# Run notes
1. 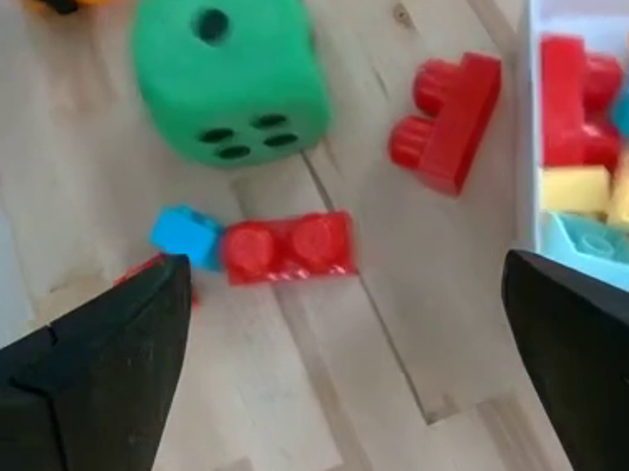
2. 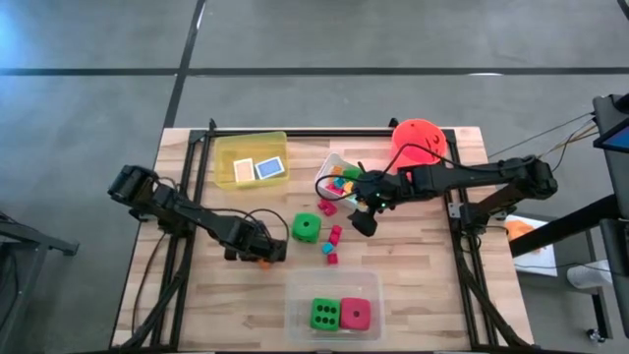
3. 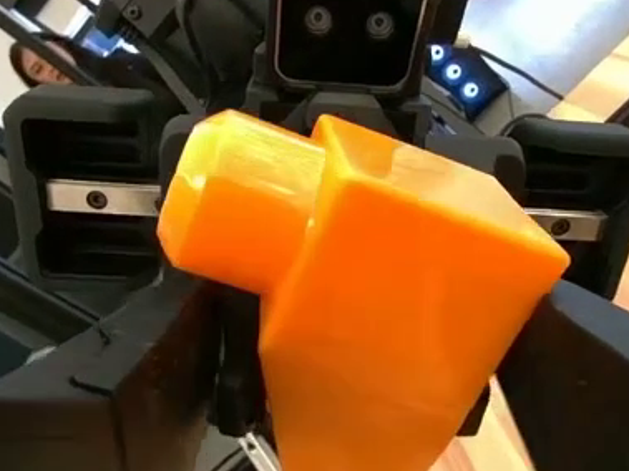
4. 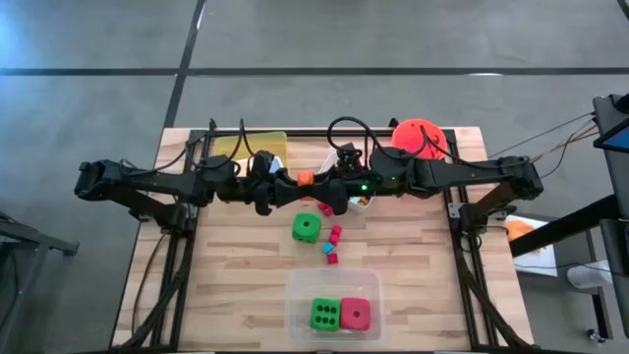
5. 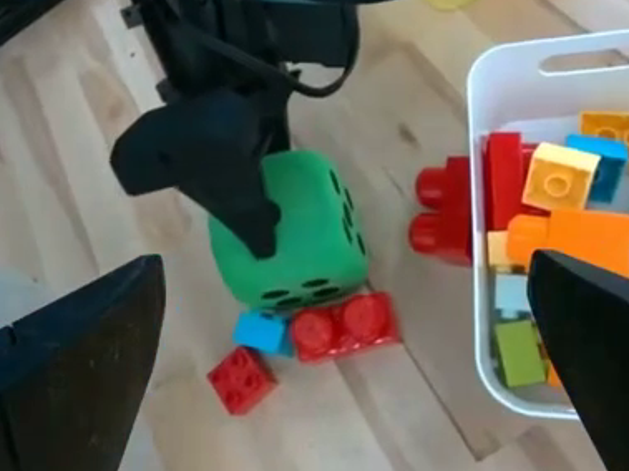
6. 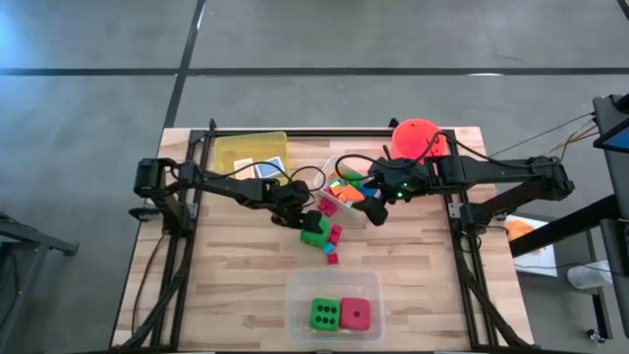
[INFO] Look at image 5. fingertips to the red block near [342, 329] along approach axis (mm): 182
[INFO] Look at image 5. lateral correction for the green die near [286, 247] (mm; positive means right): -24
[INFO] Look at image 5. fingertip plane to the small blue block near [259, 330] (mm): 192
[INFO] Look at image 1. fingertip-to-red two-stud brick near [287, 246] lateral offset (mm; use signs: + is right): -21
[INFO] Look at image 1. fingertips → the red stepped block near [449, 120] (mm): 162
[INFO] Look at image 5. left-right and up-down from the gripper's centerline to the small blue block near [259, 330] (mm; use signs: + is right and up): [-42, -145]
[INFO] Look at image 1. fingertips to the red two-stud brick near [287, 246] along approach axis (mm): 133
